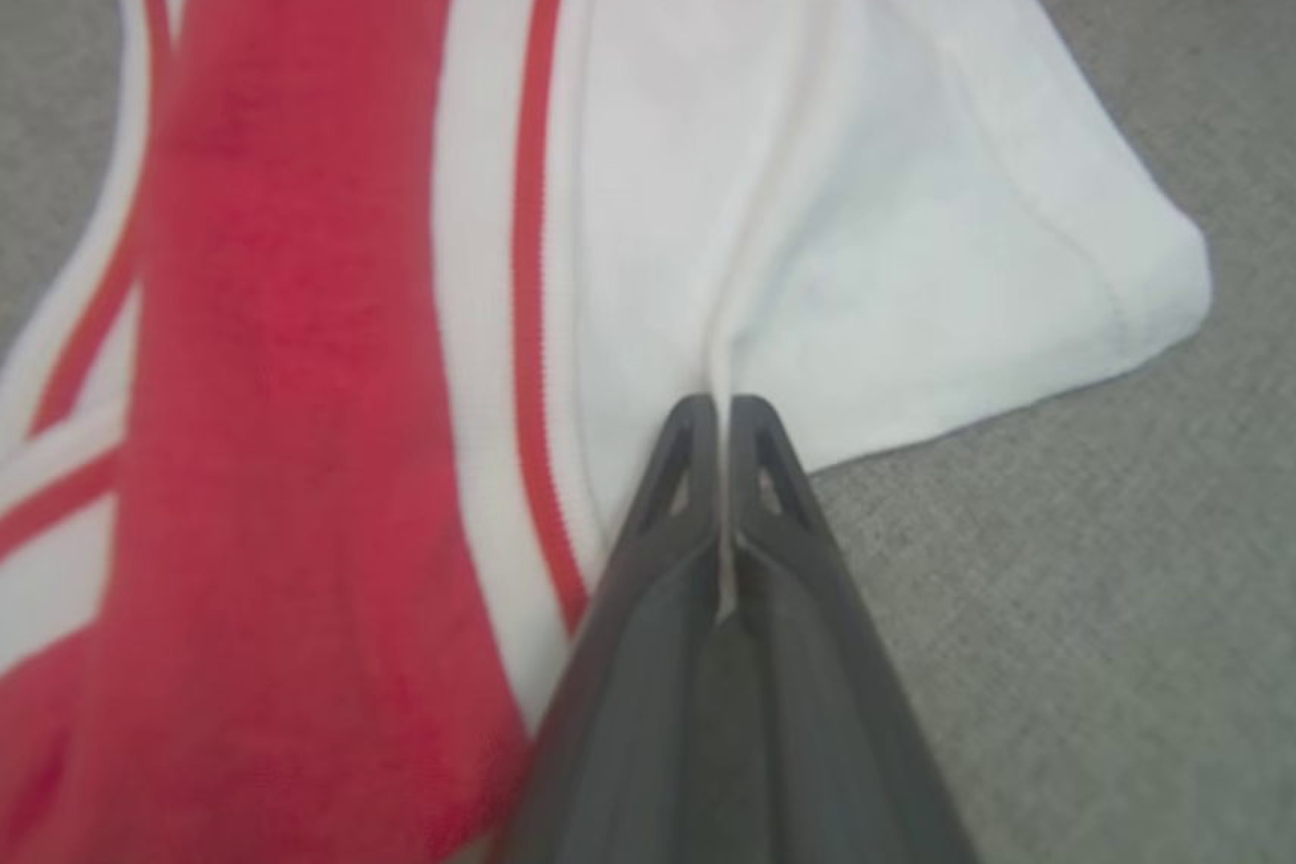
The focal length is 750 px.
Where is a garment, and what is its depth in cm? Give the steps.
Pixel: (614, 123)
Edges: (26, 328), (1195, 328)
Size in the image = 1195 − 26 = 1169 px
Real size ≈ 15.9 cm
Distance from the camera = focal length × real size / size in the image = 750 × 15.9 / 1169 = 10.2 cm
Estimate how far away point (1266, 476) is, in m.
0.116
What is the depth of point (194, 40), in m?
0.090
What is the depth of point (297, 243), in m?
0.087
